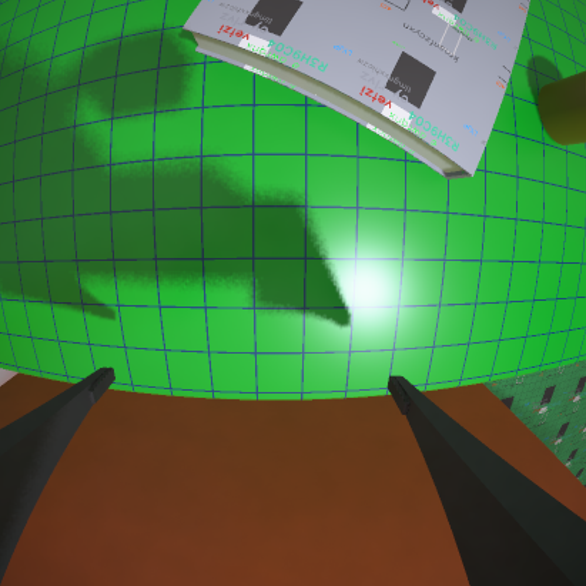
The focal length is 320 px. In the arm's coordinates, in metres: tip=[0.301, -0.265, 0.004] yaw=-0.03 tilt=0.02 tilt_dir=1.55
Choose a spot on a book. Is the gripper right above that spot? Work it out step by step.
Book: at (378, 17)
Going straight down, the gripper lands at: (254, 339)
Gap right in the image ≈ 0.047 m
Gap up in the image ≈ 0.136 m
Image right, in the arm's axes = (cos(yaw), sin(yaw)) = (cos(-0.03), sin(-0.03)) = (1.000, -0.030)
Image up, in the arm's axes = (-sin(yaw), cos(yaw)) = (0.030, 1.000)
Move = gap right × image right + gap up × image up = 0.047 × (1.000, -0.030) + 0.136 × (0.030, 1.000) = (0.051, 0.135) m
New position = tip + move = (0.301, -0.265) + (0.051, 0.135) = (0.352, -0.130) m
Distance to move = √(0.051² + 0.135²) = 0.144 m
Lined up (within 0.02 m)? 0.144 ≥ 0.02, so no
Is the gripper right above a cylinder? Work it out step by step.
Cylinder: at (581, 109)
Going straight down, the gripper lands at: (254, 339)
Gap right in the image ≈ 0.148 m
Gap up in the image ≈ 0.117 m
Image right, in the arm's axes = (cos(yaw), sin(yaw)) = (cos(-0.03), sin(-0.03)) = (1.000, -0.030)
Image up, in the arm's axes = (-sin(yaw), cos(yaw)) = (0.030, 1.000)
Move = gap right × image right + gap up × image up = 0.148 × (1.000, -0.030) + 0.117 × (0.030, 1.000) = (0.152, 0.113) m
New position = tip + move = (0.301, -0.265) + (0.152, 0.113) = (0.453, -0.152) m
Distance to move = √(0.152² + 0.113²) = 0.189 m
Lined up (within 0.02 m)? 0.189 ≥ 0.02, so no
